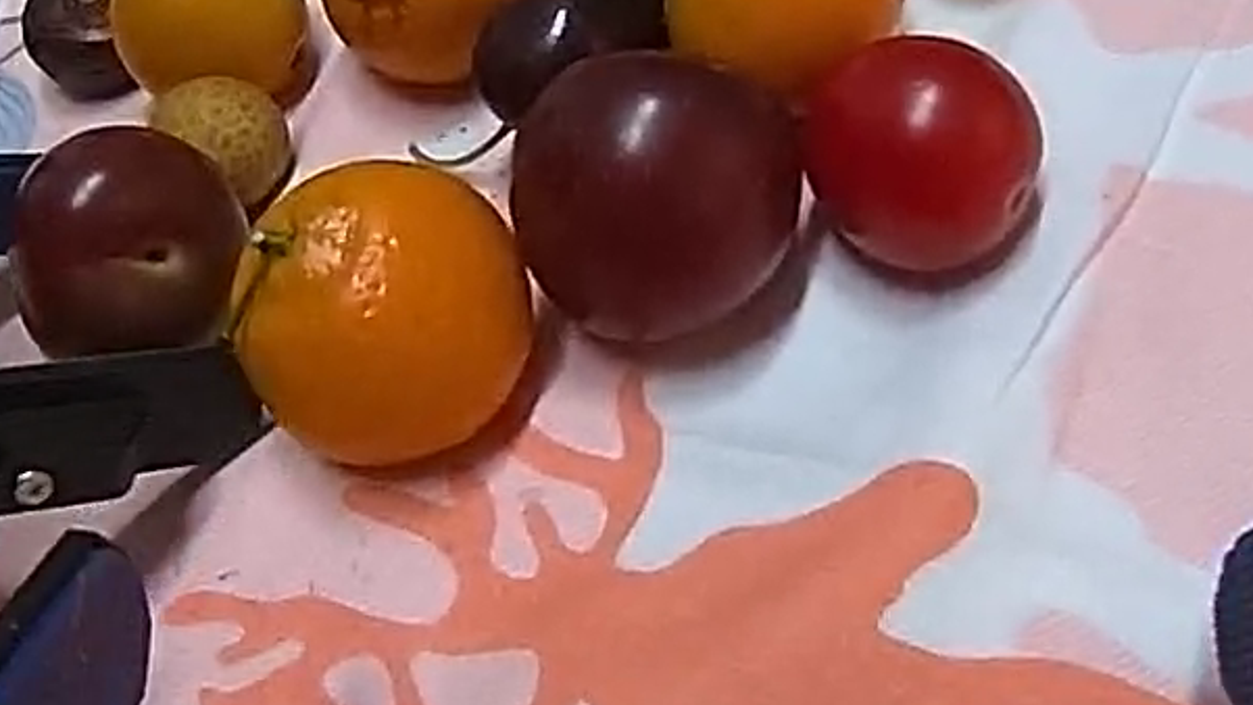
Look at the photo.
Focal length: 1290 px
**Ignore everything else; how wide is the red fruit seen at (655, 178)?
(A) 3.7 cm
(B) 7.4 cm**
A

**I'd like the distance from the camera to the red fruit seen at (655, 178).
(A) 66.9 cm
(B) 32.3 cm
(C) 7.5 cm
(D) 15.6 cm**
D

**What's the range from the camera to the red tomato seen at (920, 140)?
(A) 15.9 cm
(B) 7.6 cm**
A

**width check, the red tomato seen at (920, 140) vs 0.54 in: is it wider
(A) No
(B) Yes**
B

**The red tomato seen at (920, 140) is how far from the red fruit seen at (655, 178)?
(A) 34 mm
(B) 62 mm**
A

